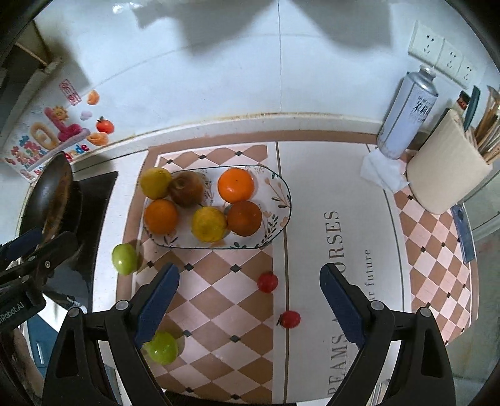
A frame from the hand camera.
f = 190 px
### The small red fruit at (268, 281) remains still. In the picture, must the plate at (271, 195) travel down or up to get to it?
down

### Check this for me: is the small red fruit at (268, 281) narrower than 5 cm?
yes

